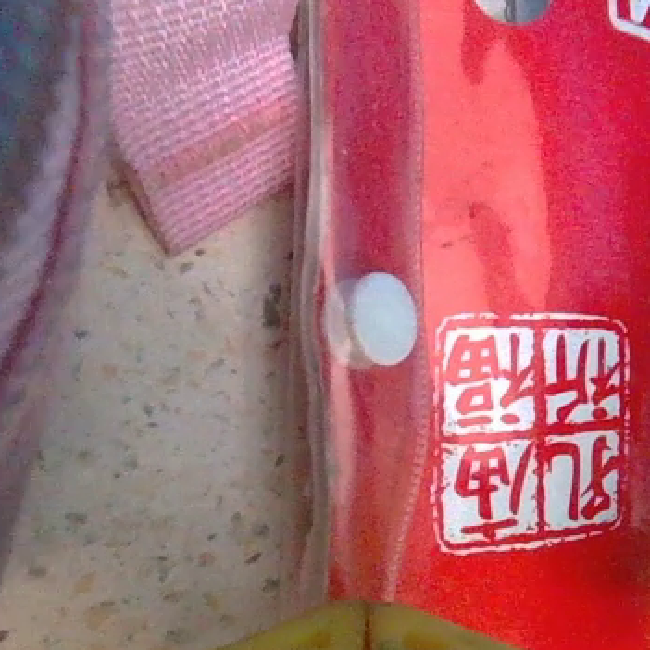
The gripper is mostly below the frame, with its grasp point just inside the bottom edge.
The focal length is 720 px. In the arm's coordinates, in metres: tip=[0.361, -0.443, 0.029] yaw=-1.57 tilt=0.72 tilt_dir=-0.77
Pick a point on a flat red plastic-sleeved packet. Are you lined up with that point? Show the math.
Flat red plastic-sleeved packet: at (543, 304)
Going straight down, the gripper lands at: (321, 614)
Gap right in the image ~ 0.033 m
Gap up in the image ~ 0.046 m
Image right, in the arm's axes = (cos(yaw), sin(yaw)) = (cos(-1.57), sin(-1.57)) = (0.001, -1.000)
Image up, in the arm's axes = (-sin(yaw), cos(yaw)) = (1.000, 0.001)
Move = gap right * image right + gap up * image up = 0.033 * (0.001, -1.000) + 0.046 * (1.000, 0.001) = (0.046, -0.033) m
Target = tip + move = (0.361, -0.443) + (0.046, -0.033) = (0.407, -0.476) m
Distance to move = sqrt(0.046**2 + (-0.033)**2) = 0.057 m
Lined up (within 0.02 m)? 0.057 >= 0.02, so no
